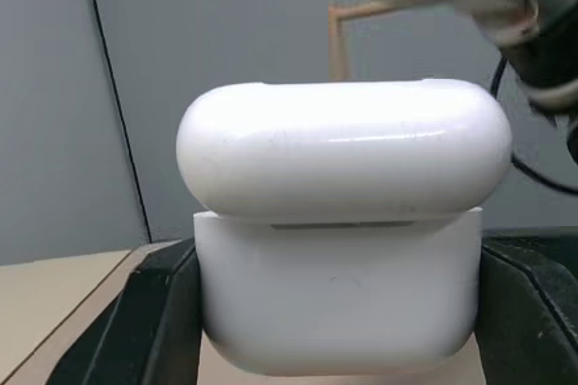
[request] I need the width of the case at pixel (343, 233). (in mm) A rough figure will do.
[reply] 48 mm.
